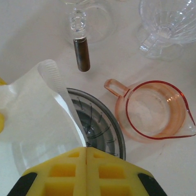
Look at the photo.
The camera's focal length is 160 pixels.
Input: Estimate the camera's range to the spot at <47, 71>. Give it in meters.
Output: 0.115 meters
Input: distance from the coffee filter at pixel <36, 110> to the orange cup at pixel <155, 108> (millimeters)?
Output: 225 millimeters
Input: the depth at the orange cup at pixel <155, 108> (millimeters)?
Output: 290 millimeters
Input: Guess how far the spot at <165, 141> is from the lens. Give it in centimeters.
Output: 28.2 centimeters
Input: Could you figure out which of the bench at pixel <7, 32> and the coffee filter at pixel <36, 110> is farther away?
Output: the bench
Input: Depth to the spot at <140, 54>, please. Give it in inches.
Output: 12.0 inches
